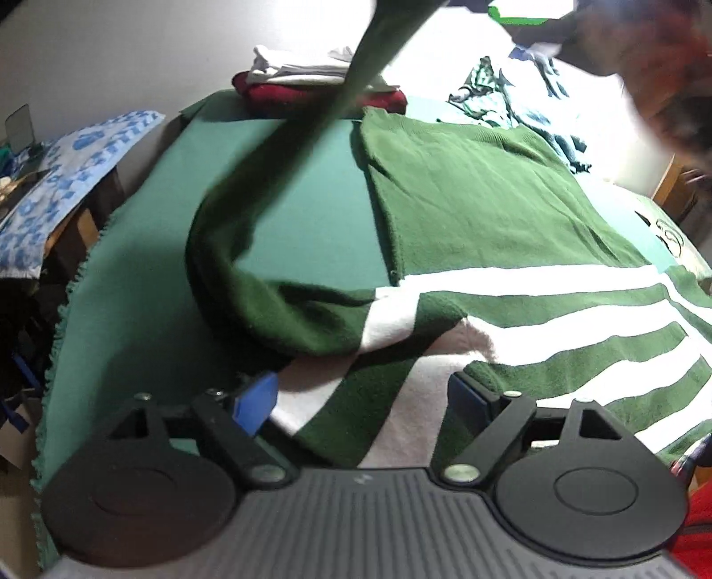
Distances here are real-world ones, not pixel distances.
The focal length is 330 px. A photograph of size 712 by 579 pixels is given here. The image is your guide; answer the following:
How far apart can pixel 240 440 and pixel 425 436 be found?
109 mm

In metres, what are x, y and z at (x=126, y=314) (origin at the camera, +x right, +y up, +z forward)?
(-0.162, -0.012, 0.181)

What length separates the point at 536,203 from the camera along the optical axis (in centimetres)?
35.5

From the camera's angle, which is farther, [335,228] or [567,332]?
[335,228]

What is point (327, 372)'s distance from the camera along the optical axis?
171 mm

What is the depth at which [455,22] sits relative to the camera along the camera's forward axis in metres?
0.530

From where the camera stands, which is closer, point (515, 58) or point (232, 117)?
point (232, 117)

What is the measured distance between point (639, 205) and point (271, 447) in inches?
54.39

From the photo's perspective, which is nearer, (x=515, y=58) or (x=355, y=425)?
(x=355, y=425)

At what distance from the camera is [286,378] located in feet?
0.544

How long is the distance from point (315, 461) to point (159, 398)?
0.092 meters

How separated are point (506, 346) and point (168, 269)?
0.797 ft

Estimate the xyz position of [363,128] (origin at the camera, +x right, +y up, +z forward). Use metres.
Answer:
(-0.005, 0.221, 0.396)

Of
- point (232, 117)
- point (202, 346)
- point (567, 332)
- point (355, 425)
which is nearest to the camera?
point (355, 425)

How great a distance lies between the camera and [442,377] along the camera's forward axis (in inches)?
6.93

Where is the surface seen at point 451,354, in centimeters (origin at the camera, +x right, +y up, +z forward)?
(4.9, -3.3, 18.8)

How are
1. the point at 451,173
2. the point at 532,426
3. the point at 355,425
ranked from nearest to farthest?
1. the point at 532,426
2. the point at 355,425
3. the point at 451,173

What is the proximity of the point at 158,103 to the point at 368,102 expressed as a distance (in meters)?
0.471

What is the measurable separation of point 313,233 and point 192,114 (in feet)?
1.812

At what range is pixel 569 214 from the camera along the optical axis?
34.9cm

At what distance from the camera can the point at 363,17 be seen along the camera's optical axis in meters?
0.506

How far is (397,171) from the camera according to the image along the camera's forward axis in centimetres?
33.9

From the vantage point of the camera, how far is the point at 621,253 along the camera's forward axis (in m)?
0.328
